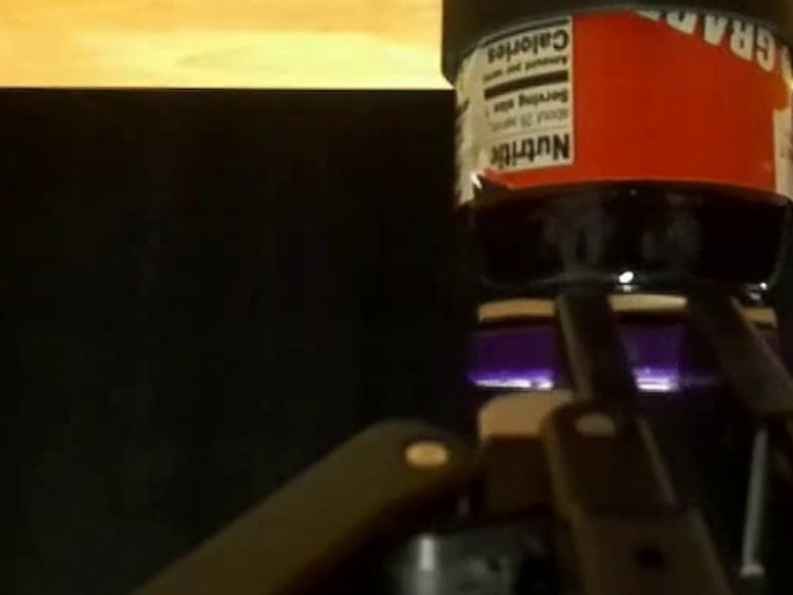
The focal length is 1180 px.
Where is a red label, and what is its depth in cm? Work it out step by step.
Location: (605, 95)
Edge pixels: (458, 106), (791, 104)
Size in pixels = sqrt((791 - 458)**2 + (106 - 104)**2) = 333 px
Physical size ~ 6.8 cm
Distance = focal length * physical size / size in pixels = 1180 * 6.8 / 333 = 24.1 cm
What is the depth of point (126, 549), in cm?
70.3
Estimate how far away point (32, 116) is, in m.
0.754
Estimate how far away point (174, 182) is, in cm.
73.6
